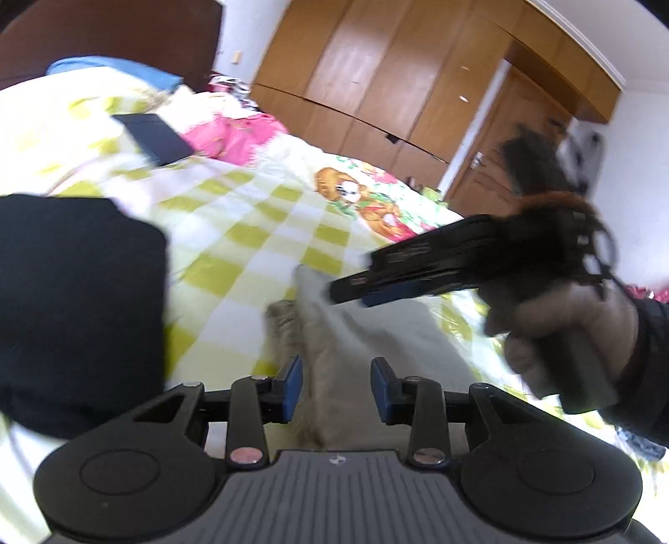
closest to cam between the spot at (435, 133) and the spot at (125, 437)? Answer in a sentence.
The closer one is the spot at (125, 437).
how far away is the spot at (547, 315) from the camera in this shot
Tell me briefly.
Estimated at 0.15 meters.
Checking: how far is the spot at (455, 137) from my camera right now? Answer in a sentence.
It's about 2.11 meters away.
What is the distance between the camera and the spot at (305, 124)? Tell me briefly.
2.12 meters.
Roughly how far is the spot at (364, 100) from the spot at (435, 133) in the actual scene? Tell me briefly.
roughly 0.59 meters
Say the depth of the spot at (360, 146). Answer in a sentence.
It's 2.19 meters away.
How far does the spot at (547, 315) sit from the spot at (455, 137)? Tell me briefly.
Estimated: 2.42 meters.
